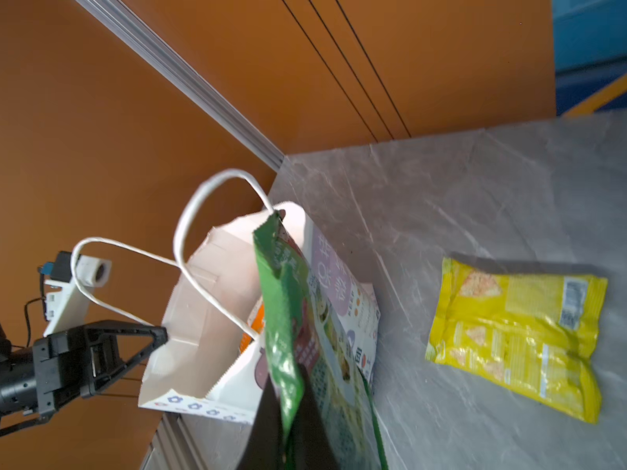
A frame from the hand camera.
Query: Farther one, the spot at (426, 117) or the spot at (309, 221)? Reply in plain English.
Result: Ranking the spot at (426, 117) and the spot at (309, 221) by depth, the farther comes out as the spot at (426, 117).
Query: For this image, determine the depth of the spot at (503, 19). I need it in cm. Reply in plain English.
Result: The z-distance from the camera to the spot at (503, 19) is 31.6 cm.
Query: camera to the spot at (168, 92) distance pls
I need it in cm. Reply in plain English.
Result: The camera sees the spot at (168, 92) at a depth of 58.6 cm.
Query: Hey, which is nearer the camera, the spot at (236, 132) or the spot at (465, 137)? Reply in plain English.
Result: The nearer to the camera, of the spot at (236, 132) and the spot at (465, 137), is the spot at (465, 137).
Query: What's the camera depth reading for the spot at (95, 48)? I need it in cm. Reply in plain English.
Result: The depth of the spot at (95, 48) is 48.0 cm.
